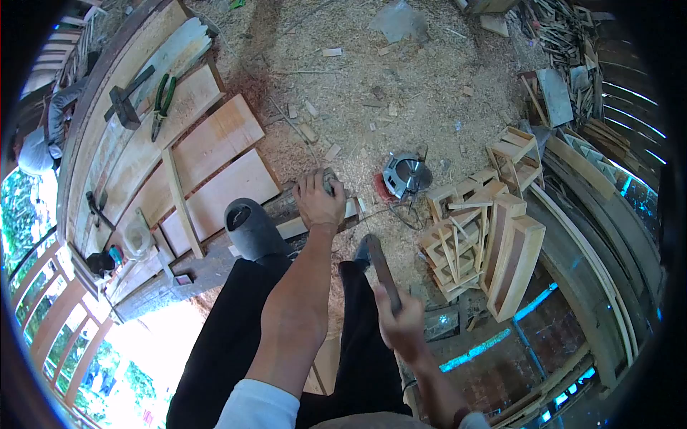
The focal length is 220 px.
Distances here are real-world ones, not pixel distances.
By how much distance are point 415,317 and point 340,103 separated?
89.1cm

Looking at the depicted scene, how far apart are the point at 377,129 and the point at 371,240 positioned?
2.438 feet

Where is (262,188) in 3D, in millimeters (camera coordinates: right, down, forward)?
(-176, -60, 488)

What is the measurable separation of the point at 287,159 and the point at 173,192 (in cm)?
52.6

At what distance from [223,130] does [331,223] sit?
32.3cm

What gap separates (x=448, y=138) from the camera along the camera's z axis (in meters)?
0.95

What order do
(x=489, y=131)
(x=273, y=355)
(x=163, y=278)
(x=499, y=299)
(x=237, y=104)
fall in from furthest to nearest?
1. (x=489, y=131)
2. (x=499, y=299)
3. (x=163, y=278)
4. (x=237, y=104)
5. (x=273, y=355)

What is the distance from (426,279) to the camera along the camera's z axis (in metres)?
1.24

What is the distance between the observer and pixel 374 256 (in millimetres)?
336

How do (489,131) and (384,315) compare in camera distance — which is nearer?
(384,315)

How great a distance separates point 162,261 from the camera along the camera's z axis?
0.57 m

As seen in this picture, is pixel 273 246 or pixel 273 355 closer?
pixel 273 355

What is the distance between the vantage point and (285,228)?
49.0 centimetres

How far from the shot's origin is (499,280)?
811mm

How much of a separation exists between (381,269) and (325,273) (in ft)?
0.27

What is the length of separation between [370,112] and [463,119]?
485 millimetres

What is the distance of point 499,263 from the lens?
2.620 feet

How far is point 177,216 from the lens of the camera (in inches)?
20.28

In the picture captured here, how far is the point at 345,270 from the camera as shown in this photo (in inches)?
34.99

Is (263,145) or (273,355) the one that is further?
(263,145)

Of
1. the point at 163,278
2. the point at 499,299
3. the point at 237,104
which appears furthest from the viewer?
the point at 499,299

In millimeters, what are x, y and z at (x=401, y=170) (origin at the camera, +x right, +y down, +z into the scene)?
(261, -185, 873)

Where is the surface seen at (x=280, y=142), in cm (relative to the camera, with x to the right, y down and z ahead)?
(-25.0, -31.3, 89.6)
